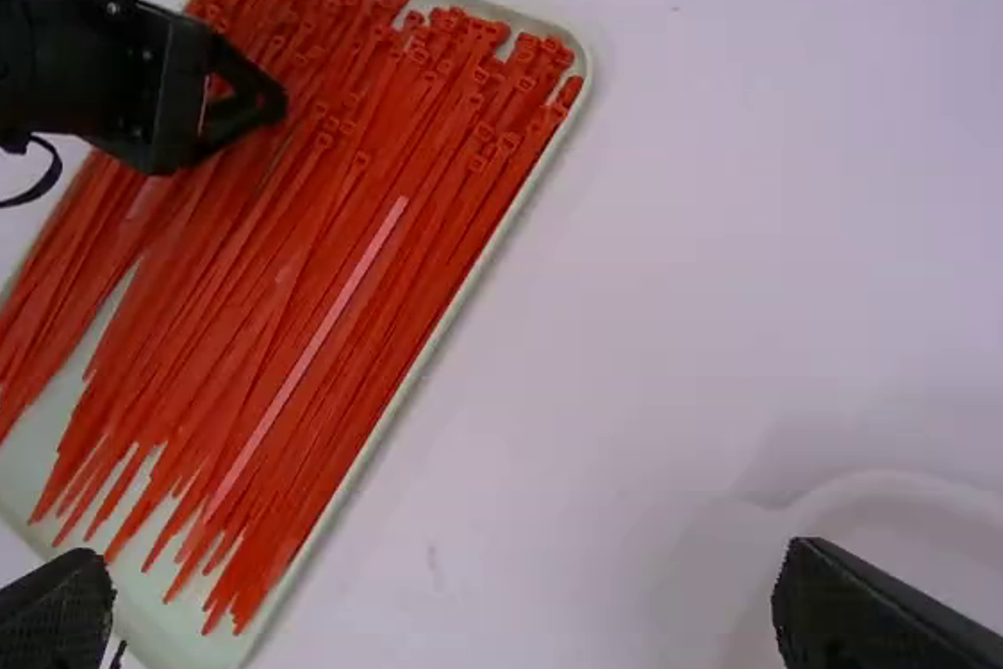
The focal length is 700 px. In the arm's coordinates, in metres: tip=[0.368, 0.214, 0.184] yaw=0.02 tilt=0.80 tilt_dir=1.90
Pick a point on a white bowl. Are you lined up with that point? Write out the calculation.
White bowl: at (877, 507)
Where the gripper would land if lowered vertically: (607, 552)
Gap right in the picture ≈ 0.096 m
Gap up in the picture ≈ 0.014 m
Picture right, in the arm's axes = (cos(yaw), sin(yaw)) = (cos(0.02), sin(0.02)) = (1.000, 0.020)
Picture up, in the arm's axes = (-sin(yaw), cos(yaw)) = (-0.020, 1.000)
Move = gap right × picture right + gap up × picture up = 0.096 × (1.000, 0.020) + 0.014 × (-0.020, 1.000) = (0.096, 0.016) m
Target = tip + move = (0.368, 0.214) + (0.096, 0.016) = (0.464, 0.230) m
Distance to move = √(0.096² + 0.016²) = 0.097 m
Lined up (within 0.02 m)? 0.097 ≥ 0.02, so no
